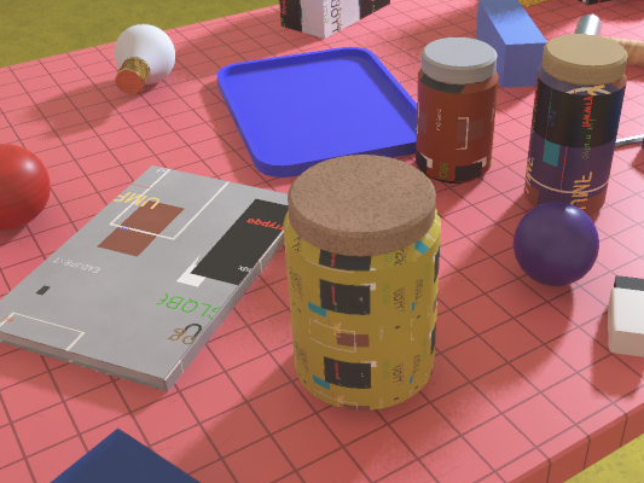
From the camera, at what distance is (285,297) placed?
577 mm

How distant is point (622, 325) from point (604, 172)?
0.146 meters

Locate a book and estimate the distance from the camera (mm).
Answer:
[145,278], 582 mm

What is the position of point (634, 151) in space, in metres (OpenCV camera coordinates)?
(0.266, -0.077, 0.710)

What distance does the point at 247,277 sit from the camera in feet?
1.904

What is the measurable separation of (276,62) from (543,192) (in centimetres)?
34.3

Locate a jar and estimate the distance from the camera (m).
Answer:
(575, 121), 0.580 m

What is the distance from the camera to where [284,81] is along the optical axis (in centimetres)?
83.2

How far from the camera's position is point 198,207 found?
64.9cm

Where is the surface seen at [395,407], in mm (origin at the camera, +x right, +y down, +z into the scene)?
(43, 96, 493)

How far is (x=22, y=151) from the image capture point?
637 millimetres

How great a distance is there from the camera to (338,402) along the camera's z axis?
485mm

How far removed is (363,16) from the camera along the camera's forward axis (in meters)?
0.960

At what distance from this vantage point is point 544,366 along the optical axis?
0.513m
